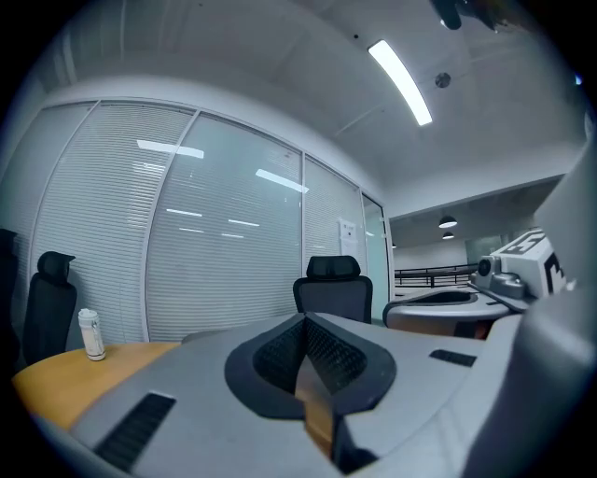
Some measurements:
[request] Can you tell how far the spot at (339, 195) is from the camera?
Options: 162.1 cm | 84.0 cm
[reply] 162.1 cm
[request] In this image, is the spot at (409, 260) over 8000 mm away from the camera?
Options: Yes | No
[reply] No
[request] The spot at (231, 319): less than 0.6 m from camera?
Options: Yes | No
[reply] No
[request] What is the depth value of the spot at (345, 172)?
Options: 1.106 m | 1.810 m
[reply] 1.810 m
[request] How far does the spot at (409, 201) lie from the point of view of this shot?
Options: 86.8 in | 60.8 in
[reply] 86.8 in
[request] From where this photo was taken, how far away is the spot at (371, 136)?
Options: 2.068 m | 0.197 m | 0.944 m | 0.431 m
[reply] 2.068 m
